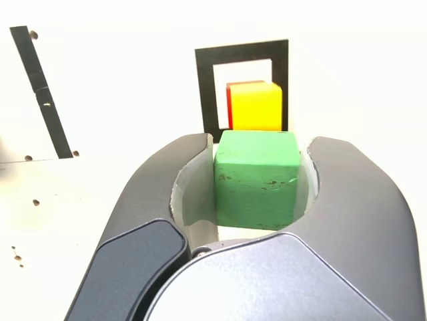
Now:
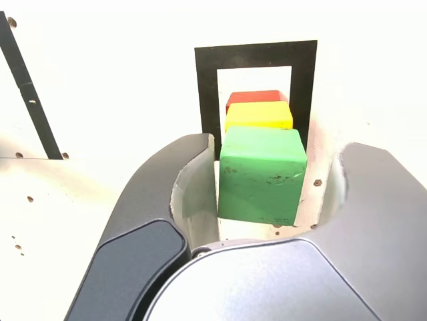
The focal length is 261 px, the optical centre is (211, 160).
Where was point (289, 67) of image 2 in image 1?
[269, 60]
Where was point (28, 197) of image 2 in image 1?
[34, 201]
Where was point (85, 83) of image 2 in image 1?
[98, 84]
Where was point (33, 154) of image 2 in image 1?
[42, 155]
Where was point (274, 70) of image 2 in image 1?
[258, 62]
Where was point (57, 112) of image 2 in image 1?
[70, 112]
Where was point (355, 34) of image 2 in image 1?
[315, 33]
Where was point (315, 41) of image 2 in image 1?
[287, 40]
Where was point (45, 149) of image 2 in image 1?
[56, 149]
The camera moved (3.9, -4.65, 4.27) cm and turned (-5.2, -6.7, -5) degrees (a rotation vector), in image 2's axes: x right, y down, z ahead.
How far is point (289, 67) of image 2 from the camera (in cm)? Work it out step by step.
Same point in image 1: (269, 60)
Lens distortion: small
With the camera's turn undone = (269, 60) rotated by (5.2, 6.7, 5) degrees = (316, 35)
Shift in y = 35 - 67 = -32 px
Pixels from centre = 35 - 160 = -125 px
Depth = (focal length × move down - pixels from centre × move ahead) / shift = (261 × (-4.65) - (-125) × 4.27) / (-32) = (-1213.65 - (-533.75)) / (-32) = -679.9 / (-32) = 21.2 cm
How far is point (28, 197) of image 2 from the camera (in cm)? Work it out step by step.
Same point in image 1: (34, 201)
Lens distortion: small
With the camera's turn undone = (34, 201) rotated by (5.2, 6.7, 5) degrees = (75, 162)
Shift in x = 75 - 28 = 47 px
Pixels from centre = 75 - 211 = -136 px
Depth = (focal length × move right - pixels from centre × move ahead) / shift = (261 × 3.9 - (-136) × 4.27) / 47 = (1017.9 - (-580.72)) / 47 = 1598.62 / 47 = 34.0 cm
